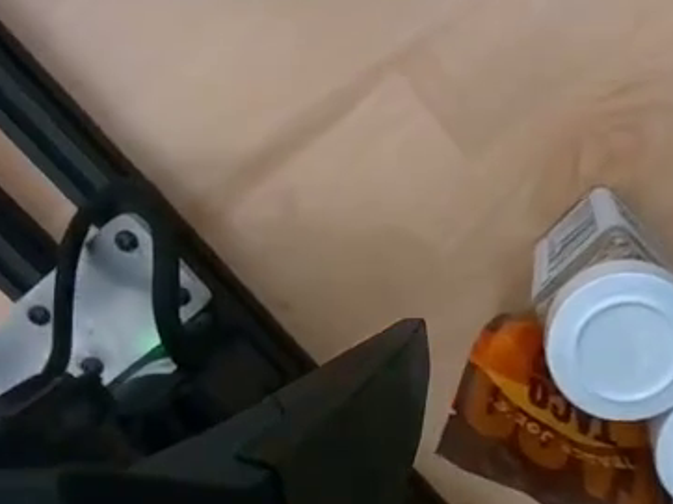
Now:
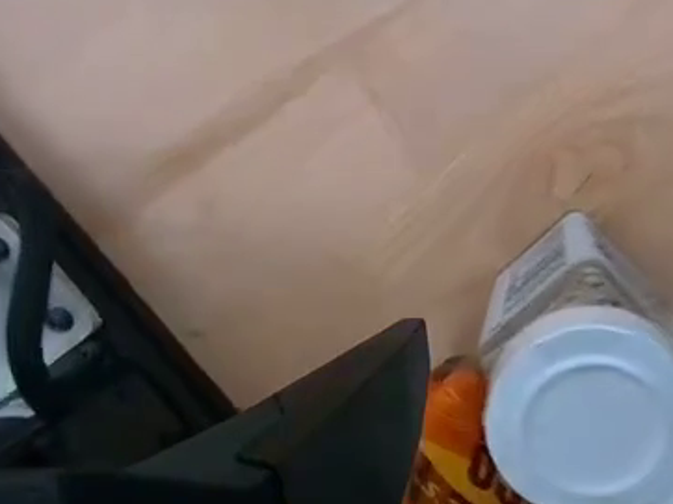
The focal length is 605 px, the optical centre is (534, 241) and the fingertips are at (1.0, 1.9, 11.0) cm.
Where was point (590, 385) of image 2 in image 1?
[623, 317]
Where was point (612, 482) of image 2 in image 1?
[642, 390]
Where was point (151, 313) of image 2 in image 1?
[246, 290]
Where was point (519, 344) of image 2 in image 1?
[565, 293]
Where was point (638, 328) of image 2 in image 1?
[659, 275]
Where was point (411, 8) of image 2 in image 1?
[452, 23]
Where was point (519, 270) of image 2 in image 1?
[557, 237]
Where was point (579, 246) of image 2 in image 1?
[607, 215]
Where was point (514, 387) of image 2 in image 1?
[566, 322]
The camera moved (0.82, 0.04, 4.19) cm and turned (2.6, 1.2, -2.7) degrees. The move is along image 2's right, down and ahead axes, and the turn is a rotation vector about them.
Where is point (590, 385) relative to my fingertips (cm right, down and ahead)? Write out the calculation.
Match in image 1: (623, 317)
Lens distortion: small
With the camera's turn undone = (623, 317) rotated by (-2.6, -1.2, 2.7) degrees = (606, 349)
Disparity in y = 349 - 385 = -36 px
Pixels from centre = 349 - 241 = 108 px
Depth = (focal length · move down - pixels from centre · move ahead) / disparity = (605 · 0.04 - 108 · 4.19) / (-36) = (24.2 - 452.52) / (-36) = -428.32 / (-36) = 11.9 cm
Right of the camera = (x - centre x) · depth / focal length = (590 - 534) · 11.9 / 605 = 1.1 cm
Down from the camera = (y - centre y) · depth / focal length = (385 - 241) · 11.9 / 605 = 2.8 cm
From the fingertips = (right, down, depth) - fingertips = (1.1, 2.8, 11.9) - (1.0, 1.9, 11.0) = (0.1, 0.9, 0.9) cm
Between the fingers? maybe
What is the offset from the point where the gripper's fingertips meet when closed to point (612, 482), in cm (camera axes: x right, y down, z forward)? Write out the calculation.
Match in image 1: (642, 390)
Lens distortion: small
With the camera's turn undone = (642, 390) rotated by (-2.6, -1.2, 2.7) degrees = (622, 424)
Disparity in y = 424 - 482 = -58 px
Pixels from centre = 424 - 241 = 183 px
Depth = (focal length · move down - pixels from centre · move ahead) / disparity = (605 · 0.04 - 183 · 4.19) / (-58) = (24.2 - 766.77) / (-58) = -742.57 / (-58) = 12.8 cm
Right of the camera = (x - centre x) · depth / focal length = (612 - 534) · 12.8 / 605 = 1.7 cm
Down from the camera = (y - centre y) · depth / focal length = (482 - 241) · 12.8 / 605 = 5.1 cm
From the fingertips = (right, down, depth) - fingertips = (1.7, 5.1, 12.8) - (1.0, 1.9, 11.0) = (0.7, 3.2, 1.8) cm
Between the fingers? no
